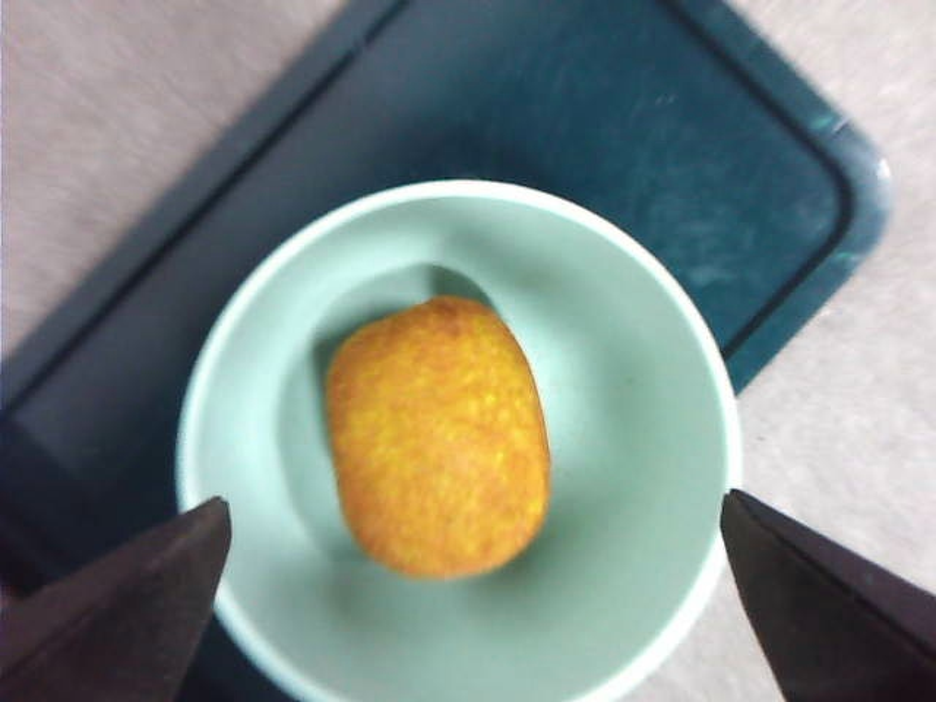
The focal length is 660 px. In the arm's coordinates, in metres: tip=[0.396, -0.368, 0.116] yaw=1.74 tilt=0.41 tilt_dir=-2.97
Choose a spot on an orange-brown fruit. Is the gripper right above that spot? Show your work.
Orange-brown fruit: at (436, 427)
Where the gripper would land: (483, 481)
Offset right in the picture ≈ -0.011 m
Offset up in the picture ≈ 0.013 m
Picture right, in the arm's axes = (cos(yaw), sin(yaw)) = (cos(1.74), sin(1.74)) = (-0.168, 0.986)
Picture up, in the arm's axes = (-sin(yaw), cos(yaw)) = (-0.986, -0.168)
Move = offset right × picture right + offset up × picture up = -0.011 × (-0.168, 0.986) + 0.013 × (-0.986, -0.168) = (-0.011, -0.013) m
Target = tip + move = (0.396, -0.368) + (-0.011, -0.013) = (0.385, -0.381) m
Length of the move = √((-0.011)² + (-0.013)²) = 0.017 m
Lined up (within 0.02 m)? 0.017 < 0.02, so yes
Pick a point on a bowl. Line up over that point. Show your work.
Bowl: at (587, 613)
Where the gripper would land: (483, 481)
Offset right in the picture ≈ 0.026 m
Offset up in the picture ≈ -0.035 m
Picture right, in the arm's axes = (cos(yaw), sin(yaw)) = (cos(1.74), sin(1.74)) = (-0.168, 0.986)
Picture up, in the arm's axes = (-sin(yaw), cos(yaw)) = (-0.986, -0.168)
Move = offset right × picture right + offset up × picture up = 0.026 × (-0.168, 0.986) + (-0.035) × (-0.986, -0.168) = (0.030, 0.032) m
Target = tip + move = (0.396, -0.368) + (0.030, 0.032) = (0.426, -0.336) m
Length of the move = √(0.030² + 0.032²) = 0.044 m
Lined up to begin with (within 0.02 m)? 0.044 ≥ 0.02, so no
